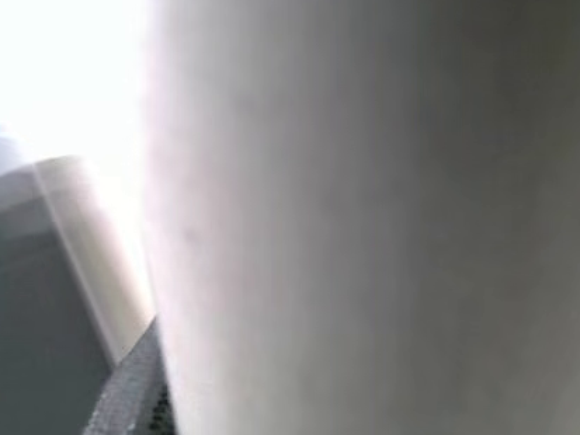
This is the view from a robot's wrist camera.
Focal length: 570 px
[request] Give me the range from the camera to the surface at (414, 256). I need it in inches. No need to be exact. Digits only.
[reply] 2
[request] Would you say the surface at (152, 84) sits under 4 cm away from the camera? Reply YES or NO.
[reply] NO
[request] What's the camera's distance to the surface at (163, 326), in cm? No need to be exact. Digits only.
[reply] 6
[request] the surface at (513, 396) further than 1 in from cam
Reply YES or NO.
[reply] YES
